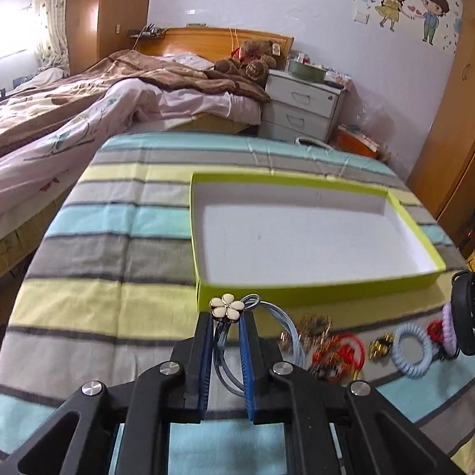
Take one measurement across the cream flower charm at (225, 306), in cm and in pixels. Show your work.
Physical size ≈ 1.7 cm
Edge pixels: (209, 304), (243, 309)
Apparent size = √((243 - 209)² + (309 - 304)²) = 34 px
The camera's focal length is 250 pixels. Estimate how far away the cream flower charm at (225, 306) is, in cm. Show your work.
Distance from the camera = focal length · physical size / apparent size = 250 · 1.7 / 34 = 12.5 cm
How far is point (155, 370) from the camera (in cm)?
7.3
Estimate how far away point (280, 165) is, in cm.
37.2
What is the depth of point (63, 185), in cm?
53.6
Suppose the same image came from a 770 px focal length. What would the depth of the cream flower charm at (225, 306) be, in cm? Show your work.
Distance from the camera = focal length · physical size / apparent size = 770 · 1.7 / 34 = 38.5 cm
